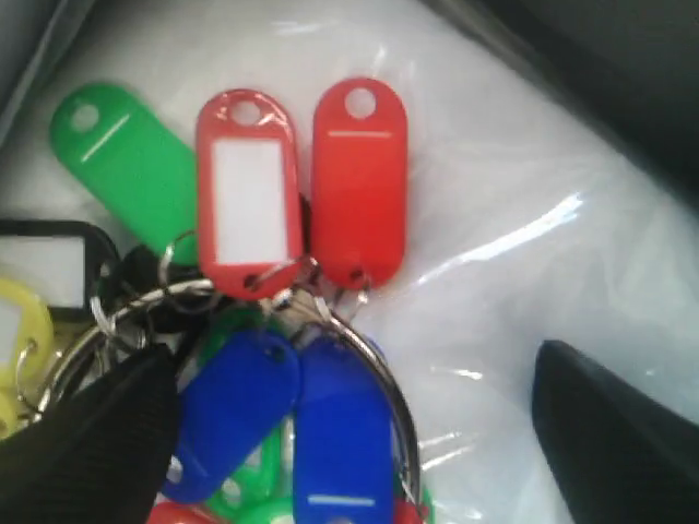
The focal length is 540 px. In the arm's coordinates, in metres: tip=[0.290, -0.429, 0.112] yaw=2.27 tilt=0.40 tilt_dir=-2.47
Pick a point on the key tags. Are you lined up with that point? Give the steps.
Key tags: at (252, 197)
Going straight down, the gripper lands at: (355, 380)
Offset right in the image ≈ -0.021 m
Offset up in the image ≈ 0.039 m
Image right, in the arm's axes = (cos(yaw), sin(yaw)) = (cos(2.27), sin(2.27)) = (-0.644, 0.765)
Image up, in the arm's axes = (-sin(yaw), cos(yaw)) = (-0.765, -0.644)
Move = offset right × image right + offset up × image up = -0.021 × (-0.644, 0.765) + 0.039 × (-0.765, -0.644) = (-0.016, -0.041) m
New position = tip + move = (0.290, -0.429) + (-0.016, -0.041) = (0.274, -0.470) m
Distance to move = √((-0.016)² + (-0.041)²) = 0.044 m
Lined up (within 0.02 m)? 0.044 ≥ 0.02, so no
